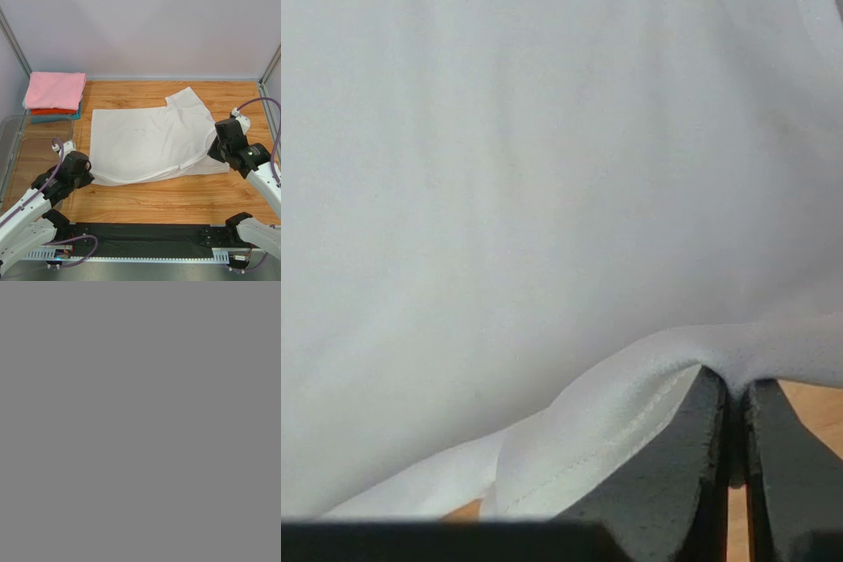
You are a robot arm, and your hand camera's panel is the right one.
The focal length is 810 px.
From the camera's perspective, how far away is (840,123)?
28.2cm

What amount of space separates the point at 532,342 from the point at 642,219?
0.07 metres

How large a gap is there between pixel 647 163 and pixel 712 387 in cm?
20.6

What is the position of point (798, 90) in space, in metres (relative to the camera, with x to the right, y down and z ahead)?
(0.087, -0.071, 0.287)

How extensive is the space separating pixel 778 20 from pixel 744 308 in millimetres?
110

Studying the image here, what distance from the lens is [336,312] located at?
15.72 inches

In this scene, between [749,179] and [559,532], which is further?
[749,179]

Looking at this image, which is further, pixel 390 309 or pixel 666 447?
pixel 390 309

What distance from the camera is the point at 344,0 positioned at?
0.37 meters

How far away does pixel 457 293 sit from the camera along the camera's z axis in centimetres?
36.9

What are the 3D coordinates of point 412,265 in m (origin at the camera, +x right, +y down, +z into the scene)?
(-0.062, -0.007, 0.377)

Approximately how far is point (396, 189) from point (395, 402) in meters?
0.10

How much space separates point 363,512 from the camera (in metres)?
0.41

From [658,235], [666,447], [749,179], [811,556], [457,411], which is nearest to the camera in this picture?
[811,556]

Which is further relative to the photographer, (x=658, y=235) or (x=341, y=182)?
(x=341, y=182)

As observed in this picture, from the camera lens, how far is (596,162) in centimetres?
32.9

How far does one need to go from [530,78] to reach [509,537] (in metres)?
0.32

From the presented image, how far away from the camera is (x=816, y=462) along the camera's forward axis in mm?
89

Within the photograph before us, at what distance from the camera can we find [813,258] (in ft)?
0.97

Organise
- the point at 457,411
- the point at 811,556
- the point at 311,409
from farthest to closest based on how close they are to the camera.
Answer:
the point at 311,409 → the point at 457,411 → the point at 811,556

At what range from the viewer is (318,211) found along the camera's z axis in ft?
1.29

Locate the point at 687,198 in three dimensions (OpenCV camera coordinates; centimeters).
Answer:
(4.9, -3.2, 31.4)

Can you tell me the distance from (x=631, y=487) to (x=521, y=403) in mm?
279
